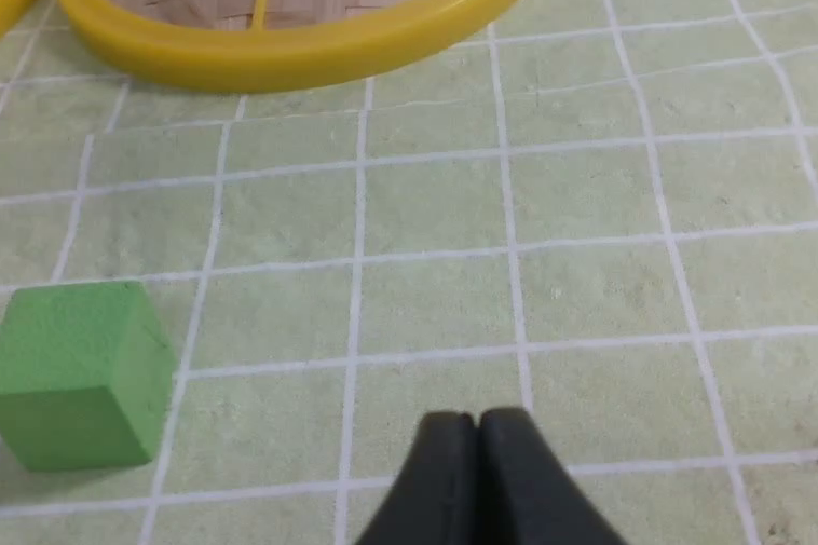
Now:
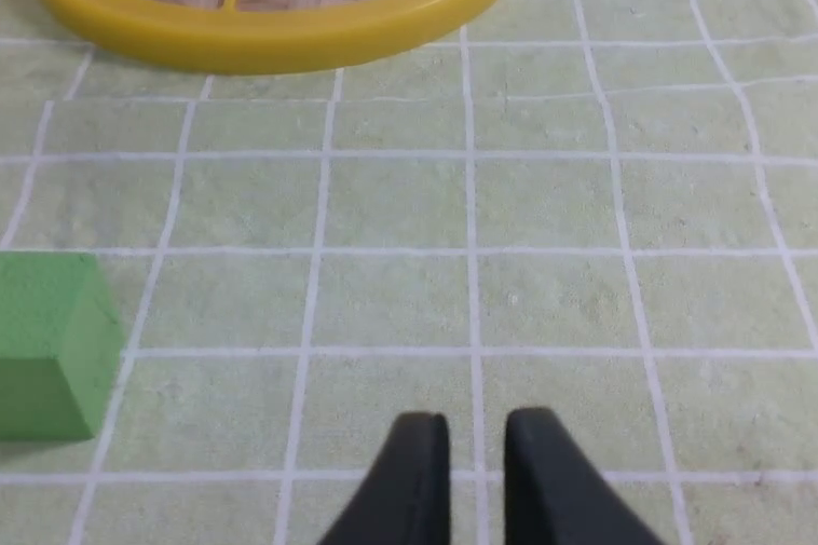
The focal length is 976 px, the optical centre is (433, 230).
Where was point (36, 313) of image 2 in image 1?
[85, 343]
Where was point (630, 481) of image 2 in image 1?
[687, 468]
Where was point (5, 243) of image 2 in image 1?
[56, 277]
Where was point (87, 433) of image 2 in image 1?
[145, 457]
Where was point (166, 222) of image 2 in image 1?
[209, 244]
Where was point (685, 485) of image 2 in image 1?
[744, 468]
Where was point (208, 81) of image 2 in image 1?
[242, 101]
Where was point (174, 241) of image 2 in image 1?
[218, 262]
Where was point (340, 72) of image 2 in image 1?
[370, 81]
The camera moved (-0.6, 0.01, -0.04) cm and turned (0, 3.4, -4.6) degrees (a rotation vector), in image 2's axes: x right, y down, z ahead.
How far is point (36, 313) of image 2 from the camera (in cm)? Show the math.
Match in image 1: (85, 343)
Lens distortion: small
Without the rotation = (85, 343) rotated by (0, -3.4, 4.6) degrees = (10, 314)
Parallax in x = 10 - 36 = -26 px
Pixels from centre = 10 - 433 = -423 px
Depth = (focal length · move right - pixels from centre · move ahead) / parallax = (976 · (-0.6) - (-423) · (-0.04)) / (-26) = (-585.6 - 16.92) / (-26) = -602.52 / (-26) = 23.2 cm
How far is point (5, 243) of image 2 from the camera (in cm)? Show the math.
Match in image 1: (56, 277)
Lens distortion: small
Without the rotation = (56, 277) rotated by (0, -3.4, 4.6) degrees = (-15, 245)
Parallax in x = -15 - 5 = -20 px
Pixels from centre = -15 - 433 = -448 px
Depth = (focal length · move right - pixels from centre · move ahead) / parallax = (976 · (-0.6) - (-448) · (-0.04)) / (-20) = (-585.6 - 17.92) / (-20) = -603.52 / (-20) = 30.2 cm
